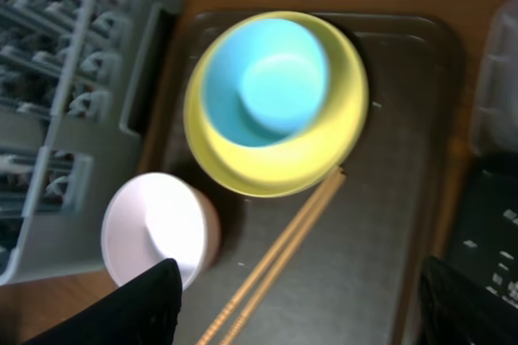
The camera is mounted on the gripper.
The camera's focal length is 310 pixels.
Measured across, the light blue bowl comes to 11.9 cm.
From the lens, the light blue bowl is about 32.3 cm away.
